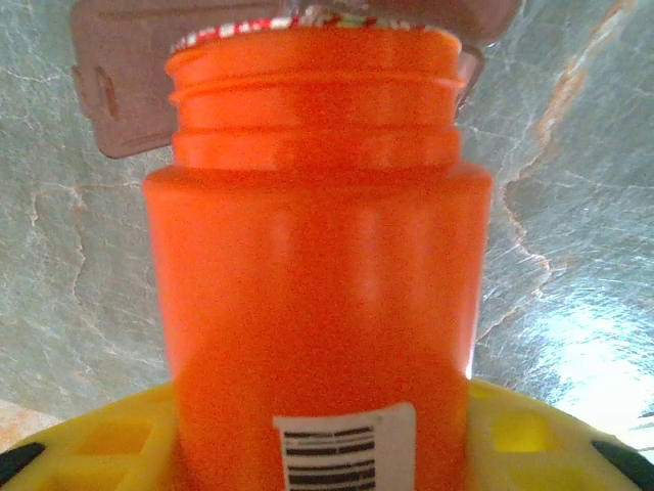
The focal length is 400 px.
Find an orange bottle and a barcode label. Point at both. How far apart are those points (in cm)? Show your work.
Orange bottle: pixel (319, 209), depth ≈ 4.7 cm
Barcode label: pixel (364, 450), depth ≈ 5.7 cm
Offset in the image plane ≈ 3.4 cm
Depth offset = 5.7 − 4.7 = 1.0 cm
Straight-line distance = √(offset in the image plane² + depth offset²) = √(3.4² + 1.0²) = 3.5 cm
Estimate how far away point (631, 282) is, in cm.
14.2
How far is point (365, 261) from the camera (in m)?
0.050
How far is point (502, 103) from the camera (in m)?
0.105
